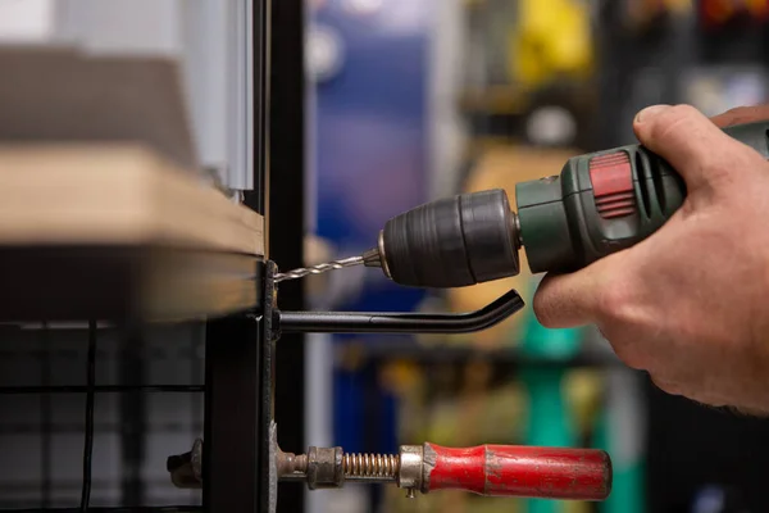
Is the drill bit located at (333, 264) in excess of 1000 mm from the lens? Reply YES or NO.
NO
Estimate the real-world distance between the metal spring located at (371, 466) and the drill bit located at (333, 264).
The distance is about 102 mm.
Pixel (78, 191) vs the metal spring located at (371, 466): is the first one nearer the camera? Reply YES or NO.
YES
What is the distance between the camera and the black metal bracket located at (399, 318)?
Roughly 605 mm.
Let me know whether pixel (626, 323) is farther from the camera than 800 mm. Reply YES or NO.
NO
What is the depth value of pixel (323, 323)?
Estimated at 602 mm.
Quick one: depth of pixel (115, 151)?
Looks like 352 mm.
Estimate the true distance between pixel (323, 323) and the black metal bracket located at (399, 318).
I'd say 38 mm.
